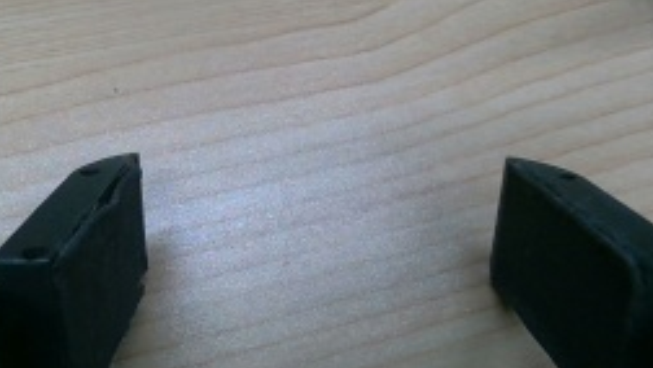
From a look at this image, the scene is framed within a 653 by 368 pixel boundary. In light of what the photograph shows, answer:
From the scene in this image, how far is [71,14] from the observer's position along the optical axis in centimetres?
12.8

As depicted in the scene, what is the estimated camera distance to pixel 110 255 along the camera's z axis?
0.242 ft

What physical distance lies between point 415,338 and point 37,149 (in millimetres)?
84

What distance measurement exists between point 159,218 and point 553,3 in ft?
0.364

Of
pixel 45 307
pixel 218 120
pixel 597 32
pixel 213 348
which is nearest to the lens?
pixel 45 307

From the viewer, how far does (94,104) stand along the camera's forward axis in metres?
0.117

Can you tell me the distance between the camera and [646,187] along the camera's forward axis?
0.123 m

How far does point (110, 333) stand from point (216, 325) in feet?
0.091

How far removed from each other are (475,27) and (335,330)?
8.2 cm

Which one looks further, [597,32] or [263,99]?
[597,32]

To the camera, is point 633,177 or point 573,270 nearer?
point 573,270

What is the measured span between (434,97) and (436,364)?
2.27 inches

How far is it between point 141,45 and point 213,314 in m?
0.066

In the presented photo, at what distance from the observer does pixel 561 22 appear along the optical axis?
0.144m

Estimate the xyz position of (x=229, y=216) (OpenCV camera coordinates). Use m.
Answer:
(-0.019, 0.006, 0.109)

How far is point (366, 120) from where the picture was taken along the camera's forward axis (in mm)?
124

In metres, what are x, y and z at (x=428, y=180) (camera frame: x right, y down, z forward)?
(0.021, -0.001, 0.119)

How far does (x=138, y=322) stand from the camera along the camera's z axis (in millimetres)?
98

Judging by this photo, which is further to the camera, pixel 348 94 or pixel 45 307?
pixel 348 94

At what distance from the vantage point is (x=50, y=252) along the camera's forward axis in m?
0.060

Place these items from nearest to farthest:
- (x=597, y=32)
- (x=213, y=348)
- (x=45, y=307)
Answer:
(x=45, y=307), (x=213, y=348), (x=597, y=32)

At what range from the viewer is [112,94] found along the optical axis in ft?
0.391

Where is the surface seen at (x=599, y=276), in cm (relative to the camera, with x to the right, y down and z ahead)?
(3.1, 1.0, 6.8)
